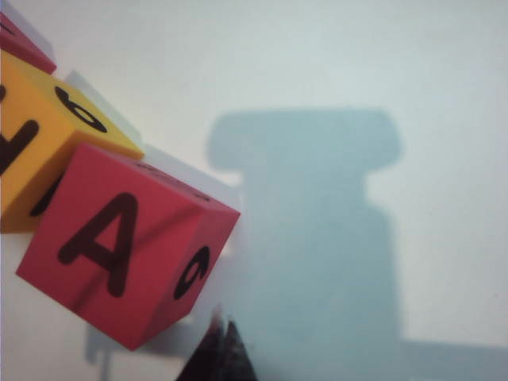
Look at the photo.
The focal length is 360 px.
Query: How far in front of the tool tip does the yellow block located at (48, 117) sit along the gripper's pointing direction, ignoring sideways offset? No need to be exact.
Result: 6 cm
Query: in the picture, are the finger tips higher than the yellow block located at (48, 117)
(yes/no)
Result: No
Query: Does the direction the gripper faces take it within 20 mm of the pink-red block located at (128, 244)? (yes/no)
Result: No
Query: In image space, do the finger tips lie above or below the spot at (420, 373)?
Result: Above
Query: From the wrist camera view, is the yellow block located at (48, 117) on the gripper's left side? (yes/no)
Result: Yes
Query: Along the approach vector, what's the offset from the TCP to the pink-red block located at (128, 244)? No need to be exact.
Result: 3 cm
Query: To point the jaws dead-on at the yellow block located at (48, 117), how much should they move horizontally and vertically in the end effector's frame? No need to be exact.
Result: Left by 7 cm / up by 4 cm
